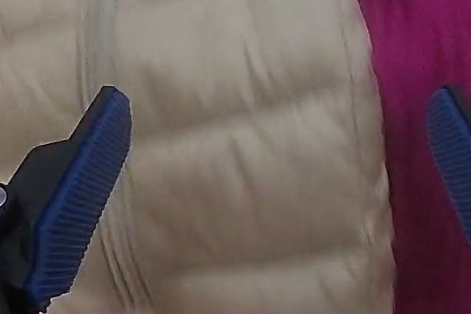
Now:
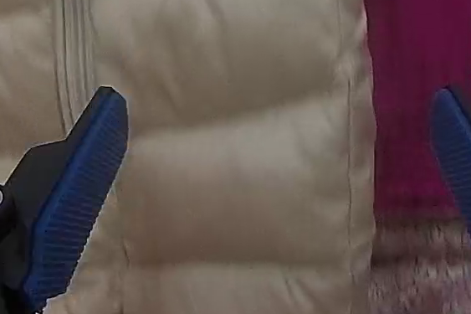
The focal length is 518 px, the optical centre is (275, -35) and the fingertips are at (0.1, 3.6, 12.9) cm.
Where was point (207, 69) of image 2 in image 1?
[240, 226]
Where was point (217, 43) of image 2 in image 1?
[249, 206]
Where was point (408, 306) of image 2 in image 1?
out of view
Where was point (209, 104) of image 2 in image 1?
[242, 253]
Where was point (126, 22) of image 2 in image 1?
[161, 179]
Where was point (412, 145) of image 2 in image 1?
[428, 271]
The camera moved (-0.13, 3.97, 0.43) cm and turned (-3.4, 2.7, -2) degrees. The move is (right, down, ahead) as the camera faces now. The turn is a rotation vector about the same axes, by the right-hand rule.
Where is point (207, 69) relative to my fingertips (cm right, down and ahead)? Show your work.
Match in image 1: (240, 226)
Lens distortion: too large to triangulate
Depth ≈ 13.8 cm
Right of the camera = (x − centre x) × depth / focal length = (207 − 275) × 13.8 / 518 = -1.8 cm
Down from the camera = (y − centre y) × depth / focal length = (69 − (-35)) × 13.8 / 518 = 2.8 cm
From the fingertips = (right, down, depth) − fingertips = (-1.8, 2.8, 13.8) − (0.1, 3.6, 12.9) = (-1.9, -0.8, 0.9) cm
Would closing now pinch that exact spot? maybe
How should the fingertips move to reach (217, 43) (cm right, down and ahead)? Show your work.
Match in image 1: (249, 206)
Lens distortion: too large to triangulate
Depth ≈ 13.8 cm
Right of the camera = (x − centre x) × depth / focal length = (217 − 275) × 13.8 / 518 = -1.5 cm
Down from the camera = (y − centre y) × depth / focal length = (43 − (-35)) × 13.8 / 518 = 2.1 cm
From the fingertips = (right, down, depth) − fingertips = (-1.5, 2.1, 13.8) − (0.1, 3.6, 12.9) = (-1.6, -1.5, 0.9) cm
Would closing now pinch that exact spot? maybe
